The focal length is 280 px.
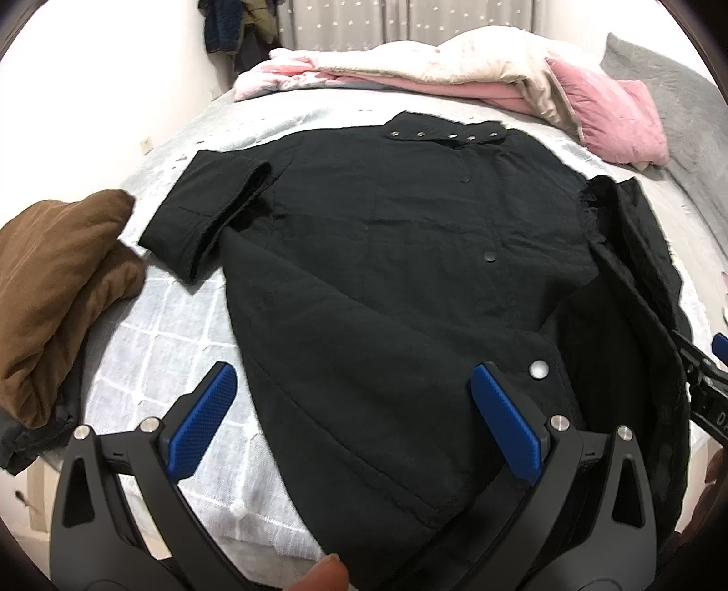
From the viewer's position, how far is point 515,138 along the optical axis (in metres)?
0.448

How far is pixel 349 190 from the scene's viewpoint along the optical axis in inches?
13.25

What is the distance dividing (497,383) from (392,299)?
0.145m

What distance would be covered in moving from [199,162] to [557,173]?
578mm

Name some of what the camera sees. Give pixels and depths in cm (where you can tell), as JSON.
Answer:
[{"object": "crumpled brown garment", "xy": [58, 290]}, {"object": "large black coat", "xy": [410, 254], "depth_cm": 26.6}, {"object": "silver snap button", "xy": [539, 369]}]

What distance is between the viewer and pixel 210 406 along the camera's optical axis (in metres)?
0.086

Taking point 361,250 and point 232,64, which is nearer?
point 361,250

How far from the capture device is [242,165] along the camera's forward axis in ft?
0.940

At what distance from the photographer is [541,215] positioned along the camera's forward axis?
306 mm

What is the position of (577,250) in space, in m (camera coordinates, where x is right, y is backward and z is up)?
(0.281, -0.268, 0.054)

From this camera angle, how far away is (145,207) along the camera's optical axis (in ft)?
1.200

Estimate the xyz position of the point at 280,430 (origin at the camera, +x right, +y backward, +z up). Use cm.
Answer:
(-4.5, -15.6, -8.5)

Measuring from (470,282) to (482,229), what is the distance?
0.278 feet

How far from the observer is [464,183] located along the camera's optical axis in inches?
13.57

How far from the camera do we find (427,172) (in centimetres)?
36.1

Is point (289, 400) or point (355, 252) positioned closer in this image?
point (289, 400)

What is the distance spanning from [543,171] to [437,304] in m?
0.369

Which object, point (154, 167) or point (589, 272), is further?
point (154, 167)
